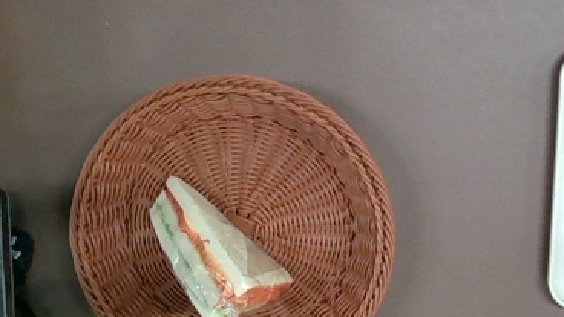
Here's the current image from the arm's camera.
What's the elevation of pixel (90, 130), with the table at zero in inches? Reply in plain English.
Its height is 0.0 inches.
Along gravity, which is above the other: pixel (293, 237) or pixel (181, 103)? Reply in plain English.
It's pixel (181, 103).
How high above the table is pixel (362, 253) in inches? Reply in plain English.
Its height is 1.2 inches.
